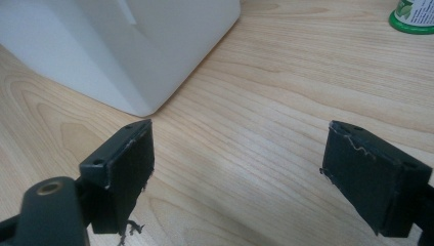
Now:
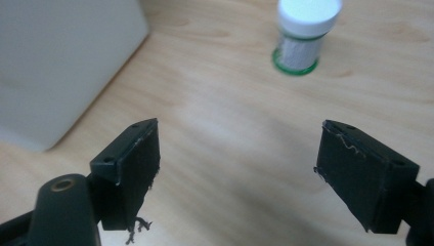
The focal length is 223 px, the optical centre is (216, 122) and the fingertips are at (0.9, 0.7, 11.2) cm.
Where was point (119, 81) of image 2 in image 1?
[214, 57]
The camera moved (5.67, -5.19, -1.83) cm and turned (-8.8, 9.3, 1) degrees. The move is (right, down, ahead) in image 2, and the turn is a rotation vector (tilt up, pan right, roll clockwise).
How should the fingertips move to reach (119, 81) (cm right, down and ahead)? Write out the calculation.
In image 1: (214, 57)
Lens distortion: small
Without the rotation = (214, 57) rotated by (8.8, -9.3, -1) degrees = (175, 17)
Parallax in y = 17 - 81 = -64 px
Pixels from centre = 17 - 122 = -105 px
Depth = (focal length * move down - pixels from centre * move ahead) / parallax = (223 * (-5.19) - (-105) * (-1.83)) / (-64) = (-1157.37 - 192.15) / (-64) = -1349.52 / (-64) = 21.1 cm
Right of the camera = (x - centre x) * depth / focal length = (119 - 216) * 21.1 / 223 = -9.2 cm
Down from the camera = (y - centre y) * depth / focal length = (81 - 122) * 21.1 / 223 = -3.9 cm
Offset = (right, down, depth) - fingertips = (-9.2, -3.9, 21.1) - (0.9, 0.7, 11.2) = (-10.1, -4.6, 9.9) cm
Between the fingers? no
